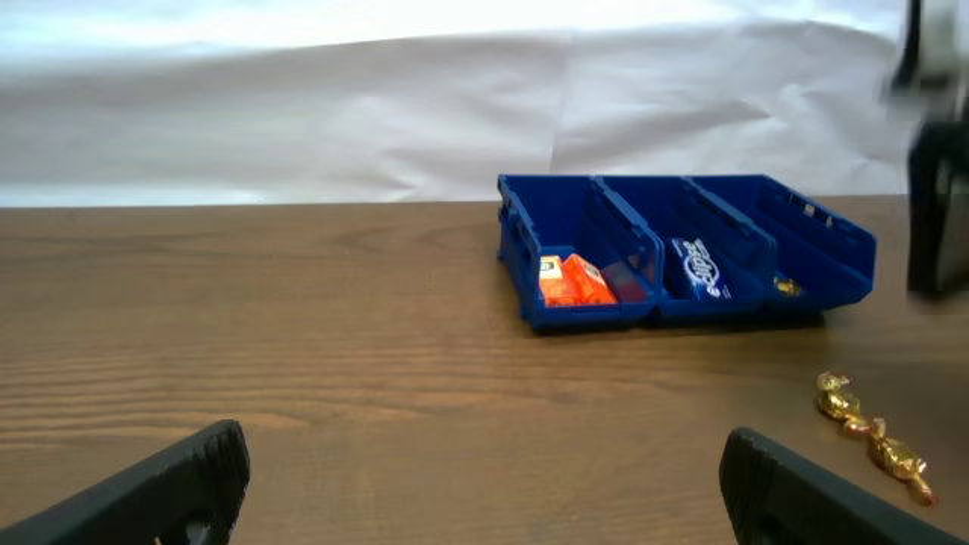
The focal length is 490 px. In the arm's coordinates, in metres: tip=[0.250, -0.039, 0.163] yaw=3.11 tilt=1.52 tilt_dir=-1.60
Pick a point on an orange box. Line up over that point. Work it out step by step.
Orange box: pixel (580, 270)
Where the gripper would land: below the image
Error right in the image ~ 0.079 m
Error up in the image ~ 0.308 m
Image right, in the arm's axes = (cos(yaw), sin(yaw)) = (cos(3.11), sin(3.11)) = (-1.000, 0.032)
Image up, in the arm's axes = (-sin(yaw), cos(yaw)) = (-0.032, -1.000)
Move = error right * image right + error up * image up = 0.079 * (-1.000, 0.032) + 0.308 * (-0.032, -1.000) = (-0.089, -0.305) m
Goal = tip + move = (0.250, -0.039) + (-0.089, -0.305) = (0.161, -0.344) m
Distance to move = sqrt((-0.089)**2 + (-0.305)**2) = 0.318 m
Lined up before moving (within 0.02 m)? 0.318 >= 0.02, so no
